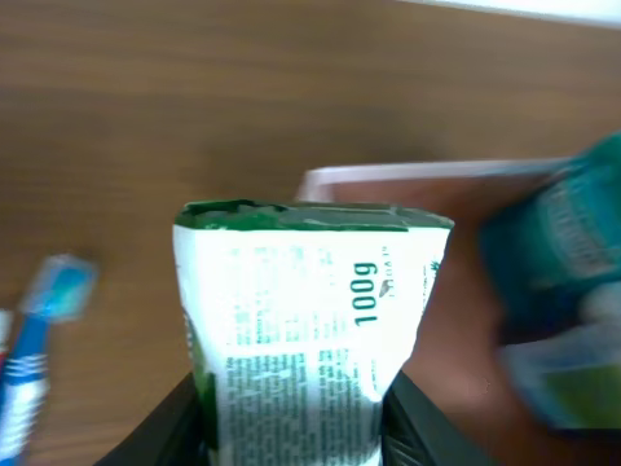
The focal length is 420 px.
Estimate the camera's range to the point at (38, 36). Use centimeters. 32.9 centimeters.
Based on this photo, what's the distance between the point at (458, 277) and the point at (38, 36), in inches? 15.0 inches.
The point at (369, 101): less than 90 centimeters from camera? Yes.
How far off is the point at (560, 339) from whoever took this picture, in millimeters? 239 millimeters.
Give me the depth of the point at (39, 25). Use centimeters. 33.4 centimeters.
